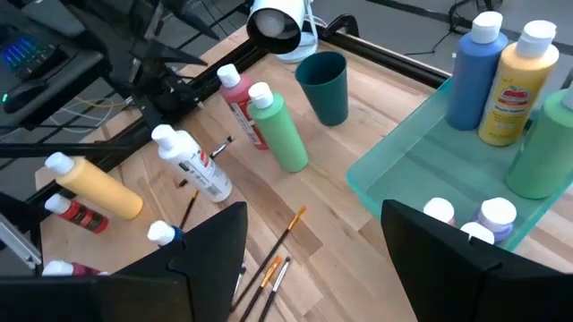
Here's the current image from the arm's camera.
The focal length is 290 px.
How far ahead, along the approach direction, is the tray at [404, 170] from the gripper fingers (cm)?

It's 30 cm.

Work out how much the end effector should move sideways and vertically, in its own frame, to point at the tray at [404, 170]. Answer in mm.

You'd move 153 mm right and 107 mm down.

